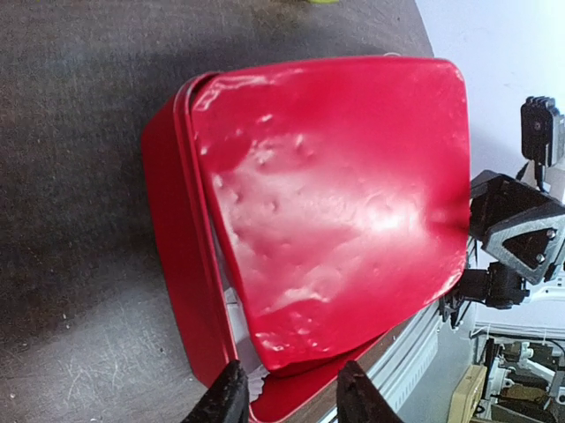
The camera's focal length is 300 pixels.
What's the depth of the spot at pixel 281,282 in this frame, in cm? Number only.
14.8
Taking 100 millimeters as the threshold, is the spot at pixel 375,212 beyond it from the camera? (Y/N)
Y
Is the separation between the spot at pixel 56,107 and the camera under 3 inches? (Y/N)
N
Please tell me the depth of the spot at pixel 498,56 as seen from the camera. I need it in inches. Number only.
19.5
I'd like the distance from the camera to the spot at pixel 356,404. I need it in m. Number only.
0.066
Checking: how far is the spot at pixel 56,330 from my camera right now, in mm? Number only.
113
